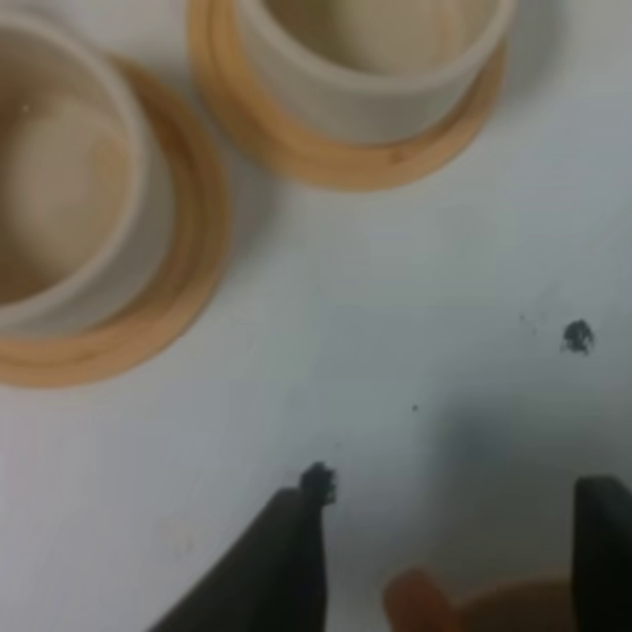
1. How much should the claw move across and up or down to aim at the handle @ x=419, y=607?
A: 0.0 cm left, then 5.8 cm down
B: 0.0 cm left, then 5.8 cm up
A: 0.0 cm left, then 5.8 cm down
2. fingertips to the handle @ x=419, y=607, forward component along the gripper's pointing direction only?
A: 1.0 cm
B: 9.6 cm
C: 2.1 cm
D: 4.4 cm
D: 4.4 cm
